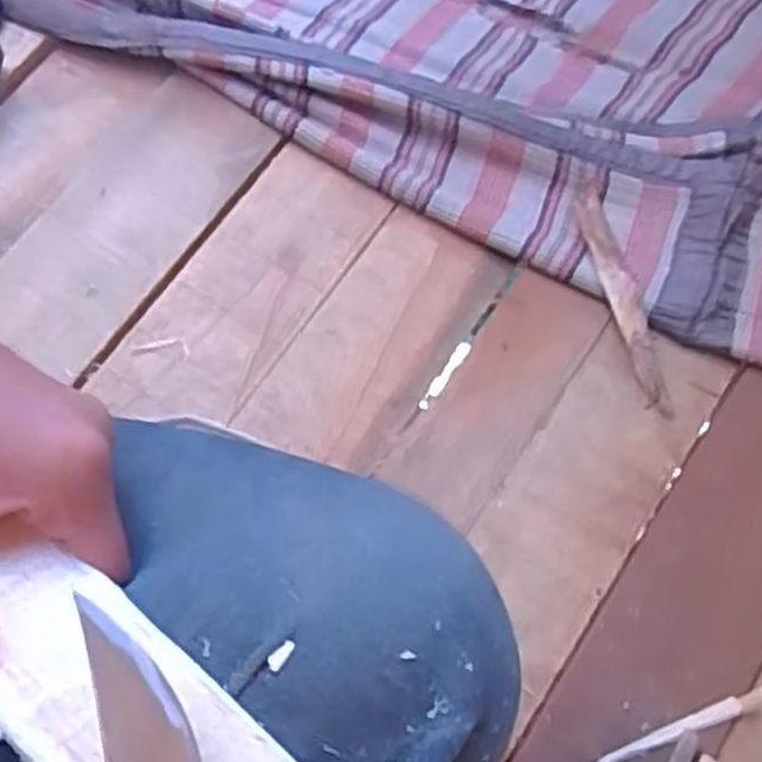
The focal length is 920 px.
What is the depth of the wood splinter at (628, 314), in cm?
55.8
